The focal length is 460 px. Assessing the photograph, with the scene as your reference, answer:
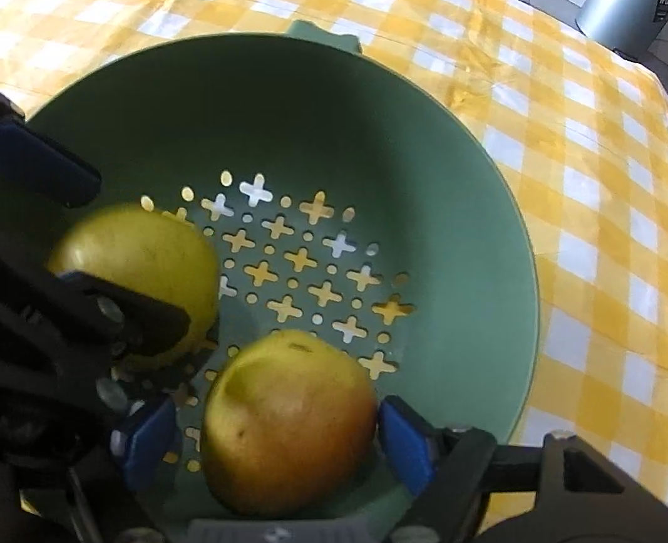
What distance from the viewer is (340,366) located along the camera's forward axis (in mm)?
136

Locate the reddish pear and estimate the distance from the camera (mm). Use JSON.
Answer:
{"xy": [289, 429], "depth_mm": 121}

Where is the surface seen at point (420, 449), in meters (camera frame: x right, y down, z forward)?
(0.021, 0.041, 0.103)

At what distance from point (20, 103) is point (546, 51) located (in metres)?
0.417

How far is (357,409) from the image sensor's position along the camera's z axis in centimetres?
13.1

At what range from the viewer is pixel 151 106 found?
18.1 centimetres

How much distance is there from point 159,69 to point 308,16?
186 mm

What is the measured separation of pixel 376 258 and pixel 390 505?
0.126 meters

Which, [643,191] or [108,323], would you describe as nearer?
[108,323]

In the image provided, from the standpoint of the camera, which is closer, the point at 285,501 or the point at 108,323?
the point at 108,323

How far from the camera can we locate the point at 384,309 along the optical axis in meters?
0.223

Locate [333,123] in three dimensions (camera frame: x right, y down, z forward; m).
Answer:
(0.001, -0.066, 0.203)

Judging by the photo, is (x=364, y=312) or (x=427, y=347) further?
(x=364, y=312)

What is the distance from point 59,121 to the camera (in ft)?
0.501

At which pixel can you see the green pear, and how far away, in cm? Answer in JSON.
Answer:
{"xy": [136, 260], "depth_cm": 15.2}

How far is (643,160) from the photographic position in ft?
1.051

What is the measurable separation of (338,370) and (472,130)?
0.703ft

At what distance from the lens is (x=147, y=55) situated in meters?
0.165

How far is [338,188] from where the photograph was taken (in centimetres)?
22.8
